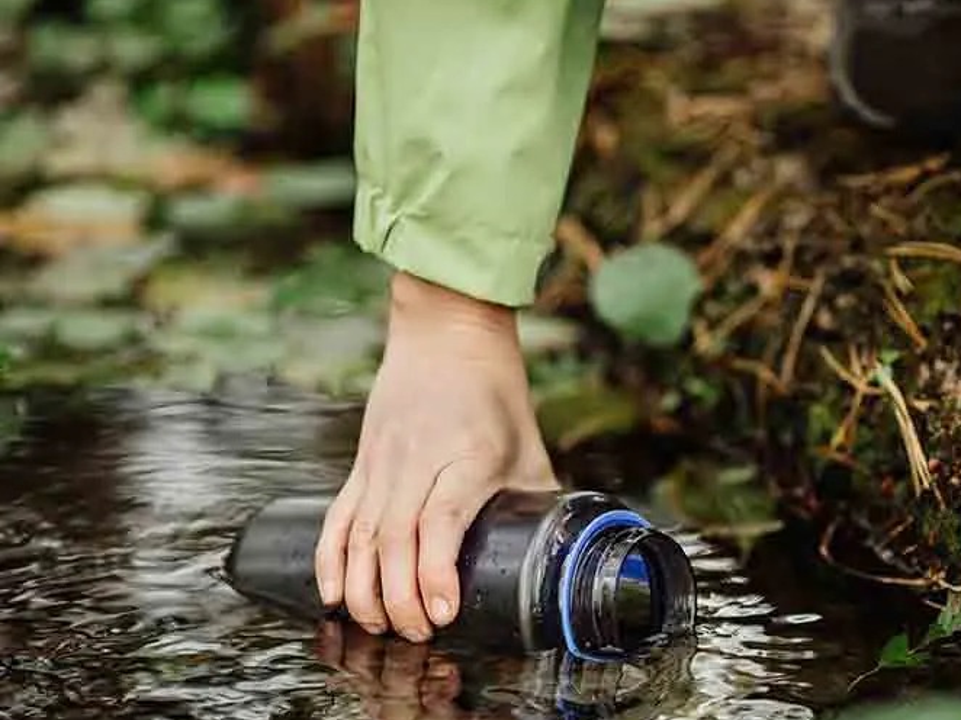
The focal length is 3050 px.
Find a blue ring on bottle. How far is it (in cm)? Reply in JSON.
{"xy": [574, 568], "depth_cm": 138.9}
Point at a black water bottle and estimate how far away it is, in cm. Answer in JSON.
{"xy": [510, 574], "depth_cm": 139.7}
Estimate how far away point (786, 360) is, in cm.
176.8
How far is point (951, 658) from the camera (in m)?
1.433
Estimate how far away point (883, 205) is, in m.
1.741
